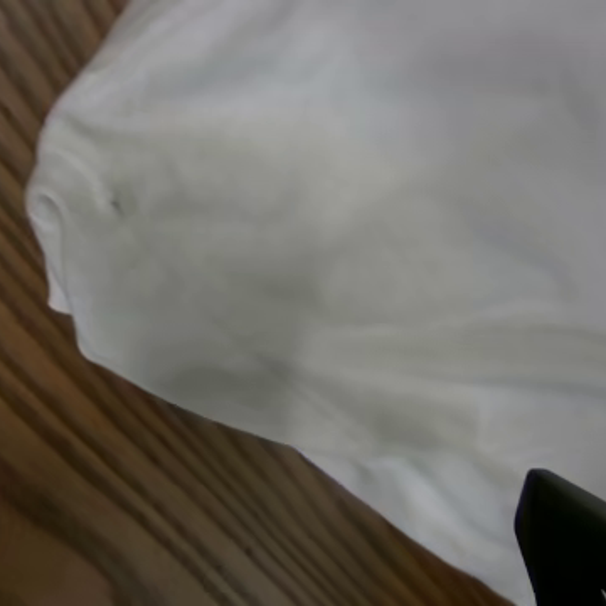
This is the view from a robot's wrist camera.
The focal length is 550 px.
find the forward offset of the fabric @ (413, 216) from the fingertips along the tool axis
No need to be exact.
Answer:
9 cm
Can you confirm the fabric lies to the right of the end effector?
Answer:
yes
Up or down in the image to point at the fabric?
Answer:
up
